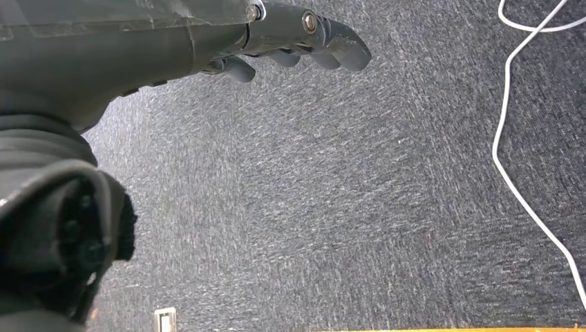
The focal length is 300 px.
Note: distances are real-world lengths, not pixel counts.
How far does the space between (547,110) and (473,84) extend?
0.397ft

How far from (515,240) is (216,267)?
28.14 inches

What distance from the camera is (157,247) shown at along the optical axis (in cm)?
104.0

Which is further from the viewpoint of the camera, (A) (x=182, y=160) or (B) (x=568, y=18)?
(A) (x=182, y=160)

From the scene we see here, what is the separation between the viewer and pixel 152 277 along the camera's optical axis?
1031 millimetres

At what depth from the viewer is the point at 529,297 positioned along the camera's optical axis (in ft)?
1.47

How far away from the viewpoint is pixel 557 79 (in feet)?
1.55

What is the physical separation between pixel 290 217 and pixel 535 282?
47.4 cm

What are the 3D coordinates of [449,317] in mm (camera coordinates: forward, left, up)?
(502, -265, -262)

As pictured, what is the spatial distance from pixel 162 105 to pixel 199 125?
0.27 m

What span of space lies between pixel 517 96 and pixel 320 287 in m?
0.53

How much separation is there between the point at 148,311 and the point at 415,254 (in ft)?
3.04

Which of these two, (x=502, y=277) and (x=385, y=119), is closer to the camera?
(x=502, y=277)

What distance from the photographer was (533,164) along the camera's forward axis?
1.549 feet

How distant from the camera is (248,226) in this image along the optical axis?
2.654ft

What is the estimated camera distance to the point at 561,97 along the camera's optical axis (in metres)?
0.47

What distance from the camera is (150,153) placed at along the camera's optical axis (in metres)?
1.17

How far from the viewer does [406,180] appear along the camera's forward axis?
586 mm

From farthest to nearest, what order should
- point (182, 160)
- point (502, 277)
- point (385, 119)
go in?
point (182, 160)
point (385, 119)
point (502, 277)

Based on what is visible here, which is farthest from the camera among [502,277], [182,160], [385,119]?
[182,160]

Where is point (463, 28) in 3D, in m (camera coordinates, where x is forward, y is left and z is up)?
(0.573, -0.329, 0.263)

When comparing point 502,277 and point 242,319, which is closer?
point 502,277

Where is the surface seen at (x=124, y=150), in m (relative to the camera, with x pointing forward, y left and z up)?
(1.306, 0.747, 0.058)
